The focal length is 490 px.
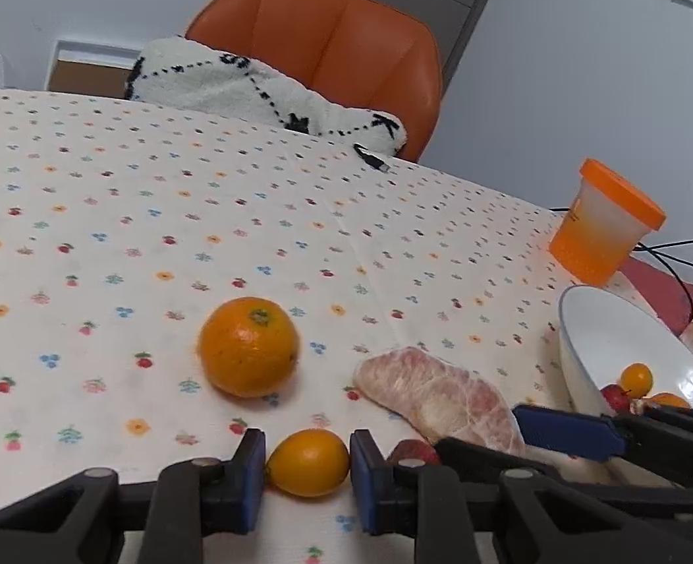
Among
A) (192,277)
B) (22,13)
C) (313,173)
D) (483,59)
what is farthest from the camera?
(483,59)

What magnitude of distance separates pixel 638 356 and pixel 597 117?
40.49 inches

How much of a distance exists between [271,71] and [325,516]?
2.473 ft

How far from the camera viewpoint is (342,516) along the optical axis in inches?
6.16

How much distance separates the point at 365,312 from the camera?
0.261 metres

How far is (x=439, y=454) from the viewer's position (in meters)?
0.172

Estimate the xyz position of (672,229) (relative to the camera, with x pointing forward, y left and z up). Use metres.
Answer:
(0.913, -0.724, 0.132)

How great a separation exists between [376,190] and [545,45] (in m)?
1.244

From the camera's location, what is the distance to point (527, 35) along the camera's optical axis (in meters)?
1.367

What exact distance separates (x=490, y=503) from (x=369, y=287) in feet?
0.635

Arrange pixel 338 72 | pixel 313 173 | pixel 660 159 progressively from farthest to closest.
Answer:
pixel 660 159
pixel 338 72
pixel 313 173

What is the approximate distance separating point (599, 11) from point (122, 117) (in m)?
1.327

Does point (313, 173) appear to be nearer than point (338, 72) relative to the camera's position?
Yes

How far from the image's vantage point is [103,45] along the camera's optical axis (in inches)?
50.87

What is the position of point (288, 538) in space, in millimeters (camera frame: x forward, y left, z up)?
(142, 18, -82)

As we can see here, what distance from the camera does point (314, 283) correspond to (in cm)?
26.5

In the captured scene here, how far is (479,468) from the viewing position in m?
0.158

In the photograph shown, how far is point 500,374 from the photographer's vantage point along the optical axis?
0.866ft

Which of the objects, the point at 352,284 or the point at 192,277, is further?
the point at 352,284

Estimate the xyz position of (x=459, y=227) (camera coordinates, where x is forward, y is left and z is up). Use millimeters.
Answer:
(421, -99, 48)

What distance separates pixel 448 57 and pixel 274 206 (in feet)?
5.327

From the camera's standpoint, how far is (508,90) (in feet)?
4.727

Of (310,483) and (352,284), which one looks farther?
(352,284)
